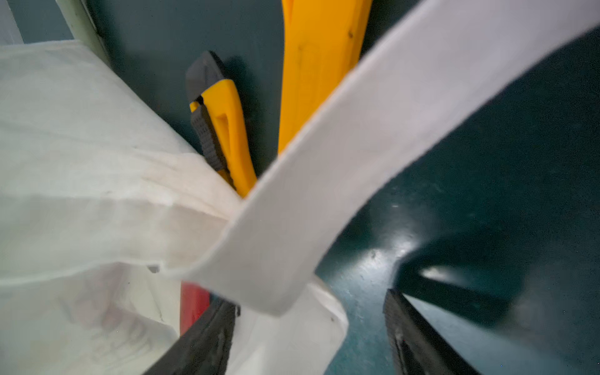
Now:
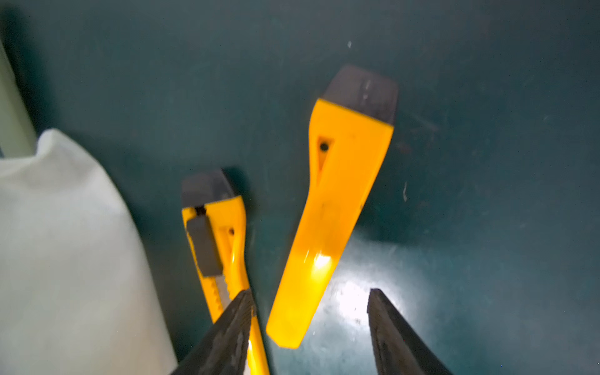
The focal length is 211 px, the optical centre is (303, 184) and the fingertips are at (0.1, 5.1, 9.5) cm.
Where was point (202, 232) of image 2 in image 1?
[201, 122]
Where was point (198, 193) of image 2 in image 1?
[194, 81]
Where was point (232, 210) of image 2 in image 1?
[222, 95]
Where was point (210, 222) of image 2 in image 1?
[208, 112]
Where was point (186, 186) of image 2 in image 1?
[187, 79]
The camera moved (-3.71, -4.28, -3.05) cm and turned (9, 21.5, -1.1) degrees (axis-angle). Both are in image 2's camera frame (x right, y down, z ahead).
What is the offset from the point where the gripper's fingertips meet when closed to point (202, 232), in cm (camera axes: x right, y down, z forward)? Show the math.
Same point in image 1: (201, 122)
Lens distortion: small
Corrected for the turn = (201, 122) rotated by (-9, -21.5, 1.1) degrees = (84, 140)
Parallax in x = 84 - 202 = -118 px
Pixels from centre = 84 - 303 = -219 px
Depth = (focal length * move right - pixels from centre * move ahead) / parallax = (211 * (-3.71) - (-219) * (-3.05)) / (-118) = (-782.81 - 667.95) / (-118) = -1450.76 / (-118) = 12.3 cm
Right of the camera ≈ -5.9 cm
Down from the camera ≈ 2.6 cm
From the fingertips = (right, down, depth) - fingertips = (-5.9, 2.6, 12.3) - (0.1, 5.1, 9.5) = (-6.0, -2.5, 2.8) cm
Would the fingertips close on that exact spot? no
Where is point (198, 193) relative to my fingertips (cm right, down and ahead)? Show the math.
Same point in image 1: (194, 81)
Lens distortion: small
Corrected for the turn = (194, 81) rotated by (-9, -21.5, 1.1) degrees = (80, 91)
Parallax in x = 80 - 198 = -118 px
Pixels from centre = 80 - 303 = -223 px
Depth = (focal length * move right - pixels from centre * move ahead) / parallax = (211 * (-3.71) - (-223) * (-3.05)) / (-118) = (-782.81 - 680.15) / (-118) = -1462.96 / (-118) = 12.4 cm
Right of the camera = (x - centre x) * depth / focal length = (198 - 303) * 12.4 / 211 = -6.2 cm
Down from the camera = (y - centre y) * depth / focal length = (193 - 184) * 12.4 / 211 = 0.5 cm
From the fingertips = (right, down, depth) - fingertips = (-6.2, 0.5, 12.4) - (0.1, 5.1, 9.5) = (-6.3, -4.6, 2.9) cm
Would the fingertips close on that exact spot? no
